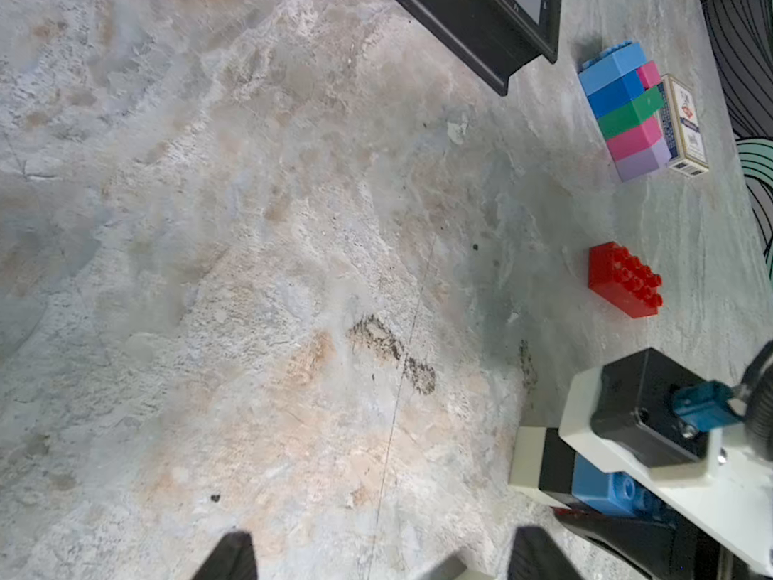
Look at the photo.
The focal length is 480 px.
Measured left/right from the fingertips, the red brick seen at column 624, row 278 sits eighteen centimetres to the right.
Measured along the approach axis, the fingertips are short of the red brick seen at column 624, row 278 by twenty-five centimetres.
